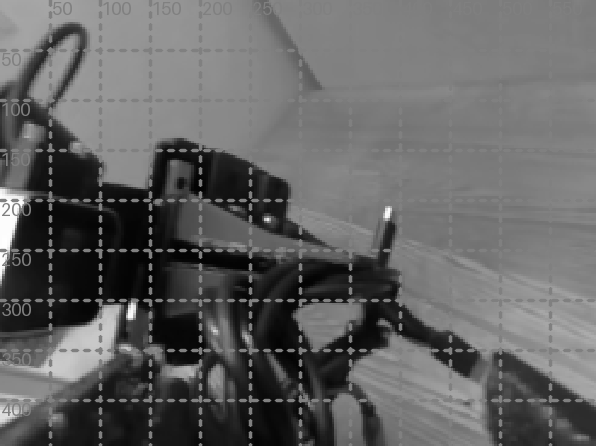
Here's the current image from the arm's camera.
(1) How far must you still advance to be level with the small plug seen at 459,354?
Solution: Roughly 7.1 cm.
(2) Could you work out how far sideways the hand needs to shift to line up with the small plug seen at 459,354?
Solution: Maybe 6.0 cm right.
